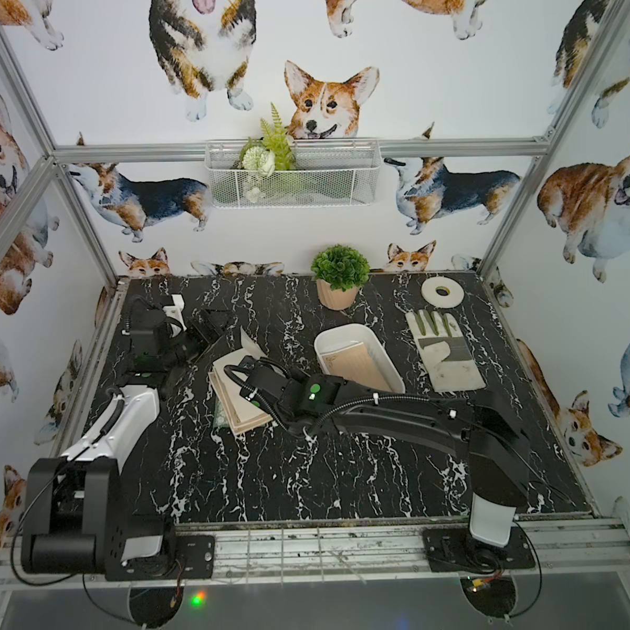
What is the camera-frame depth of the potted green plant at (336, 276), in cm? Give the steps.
Edge pixels: (310, 263), (361, 289)
Real size ≈ 15.1 cm
Size in pixels = √((361 - 310)² + (289 - 263)²) = 57 px
Focal length ≈ 390 px
Distance = focal length × real size / size in pixels = 390 × 15.1 / 57 = 103.3 cm
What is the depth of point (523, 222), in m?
1.093
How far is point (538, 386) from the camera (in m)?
1.041
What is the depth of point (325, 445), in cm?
89.5
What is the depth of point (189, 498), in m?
0.829
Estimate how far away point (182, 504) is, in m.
0.818
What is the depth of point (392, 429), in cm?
50.8
